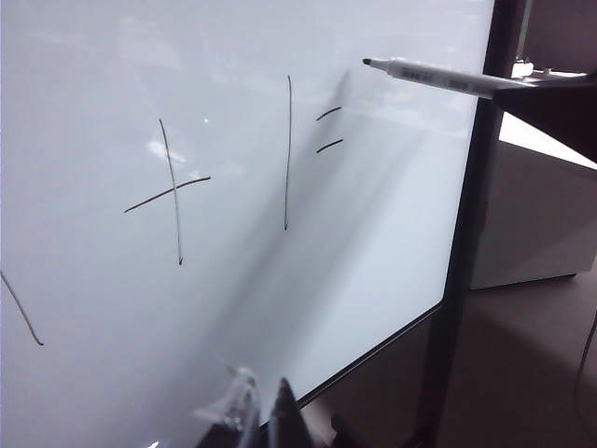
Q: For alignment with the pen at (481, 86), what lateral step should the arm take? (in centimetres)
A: 13.2cm to the right
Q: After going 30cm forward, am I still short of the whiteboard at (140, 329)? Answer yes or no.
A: no
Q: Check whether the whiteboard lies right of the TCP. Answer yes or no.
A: no
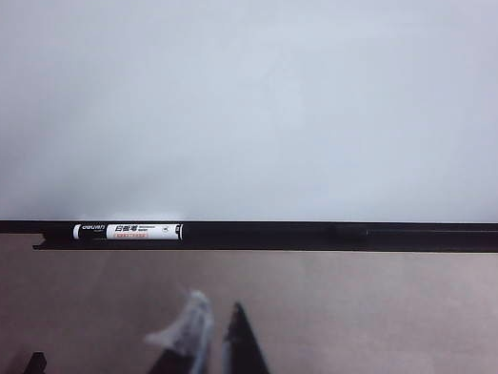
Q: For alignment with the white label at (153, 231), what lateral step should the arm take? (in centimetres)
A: 10.0cm to the left
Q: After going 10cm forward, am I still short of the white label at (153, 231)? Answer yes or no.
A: yes
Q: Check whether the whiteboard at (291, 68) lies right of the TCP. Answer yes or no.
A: yes
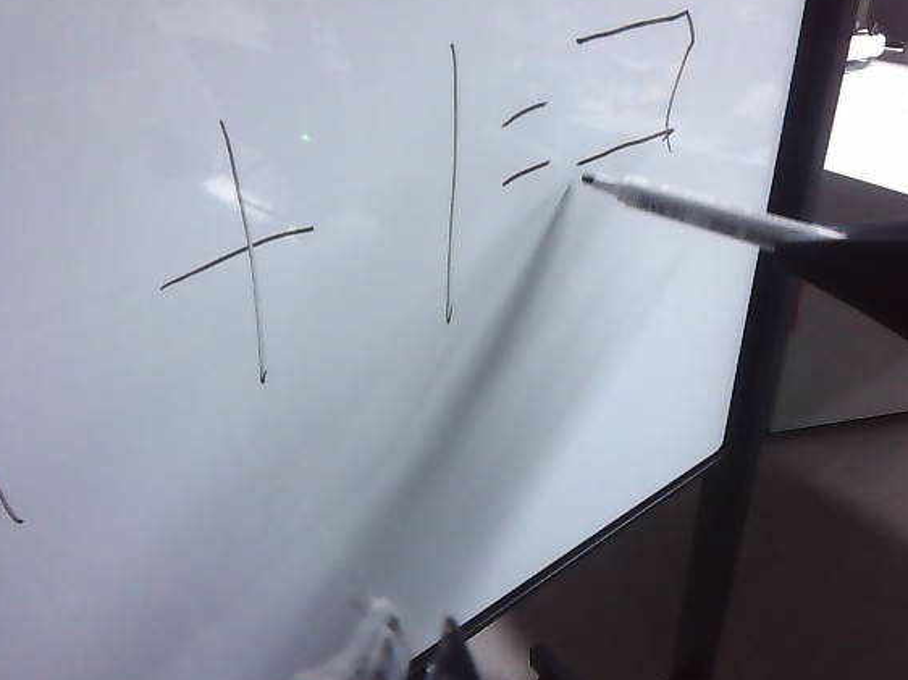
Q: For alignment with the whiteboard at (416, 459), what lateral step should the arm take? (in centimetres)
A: 3.2cm to the left
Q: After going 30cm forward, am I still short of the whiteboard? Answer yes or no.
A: no
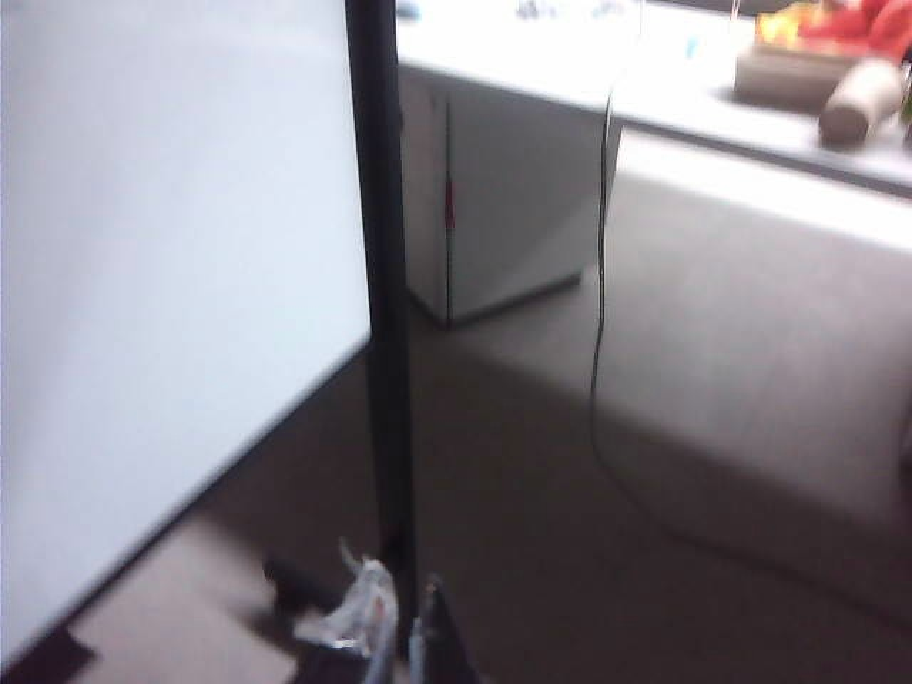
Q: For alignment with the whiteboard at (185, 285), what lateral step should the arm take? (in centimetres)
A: 15.7cm to the left
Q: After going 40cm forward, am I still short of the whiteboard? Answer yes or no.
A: no
